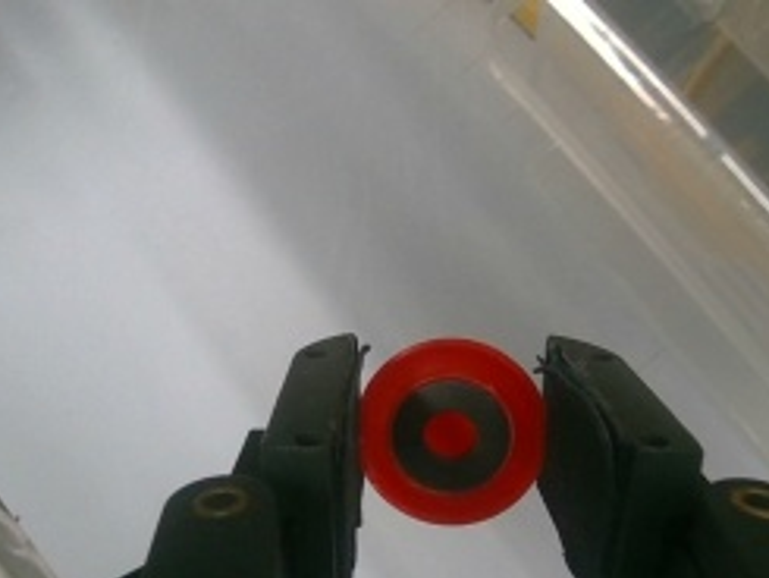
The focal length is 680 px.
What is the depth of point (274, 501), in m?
0.07
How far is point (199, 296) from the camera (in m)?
0.30
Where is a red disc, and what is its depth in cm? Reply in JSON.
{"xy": [447, 359], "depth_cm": 8.8}
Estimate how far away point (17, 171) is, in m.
0.31
